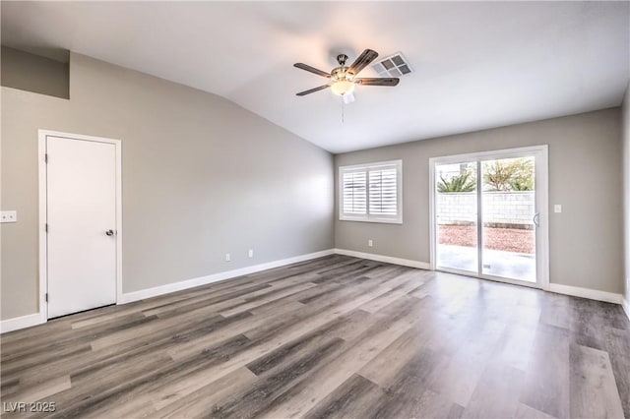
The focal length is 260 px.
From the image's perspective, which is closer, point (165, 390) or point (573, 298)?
point (165, 390)

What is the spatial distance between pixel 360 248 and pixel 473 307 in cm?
311

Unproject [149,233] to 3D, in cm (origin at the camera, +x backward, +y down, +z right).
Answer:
(-379, 35, -240)

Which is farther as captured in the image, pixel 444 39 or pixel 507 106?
pixel 507 106

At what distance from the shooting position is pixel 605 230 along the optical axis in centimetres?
352

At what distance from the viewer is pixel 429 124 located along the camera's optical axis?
4.49 metres

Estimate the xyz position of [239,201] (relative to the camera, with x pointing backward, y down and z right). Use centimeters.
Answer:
(-483, -15, -139)

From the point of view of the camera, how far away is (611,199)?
11.4 ft

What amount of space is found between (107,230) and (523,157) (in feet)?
20.3

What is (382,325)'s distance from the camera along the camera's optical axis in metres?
2.91

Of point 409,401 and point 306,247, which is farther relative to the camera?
point 306,247

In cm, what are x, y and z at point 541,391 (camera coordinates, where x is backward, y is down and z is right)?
(-188, 132, 164)

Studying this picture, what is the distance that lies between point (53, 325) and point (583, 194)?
6.92 metres

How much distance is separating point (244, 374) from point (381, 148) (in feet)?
16.7

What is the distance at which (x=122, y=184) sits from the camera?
11.6 feet

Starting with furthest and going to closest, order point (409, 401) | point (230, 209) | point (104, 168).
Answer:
point (230, 209)
point (104, 168)
point (409, 401)

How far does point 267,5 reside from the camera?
2.47 meters

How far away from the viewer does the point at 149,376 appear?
208 cm

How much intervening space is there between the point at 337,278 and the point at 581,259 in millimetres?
3544

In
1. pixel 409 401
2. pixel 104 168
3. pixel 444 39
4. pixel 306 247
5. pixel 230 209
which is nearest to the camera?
pixel 409 401

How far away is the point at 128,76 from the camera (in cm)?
359

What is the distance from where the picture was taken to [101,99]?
134 inches

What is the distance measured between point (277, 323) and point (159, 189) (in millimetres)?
2619
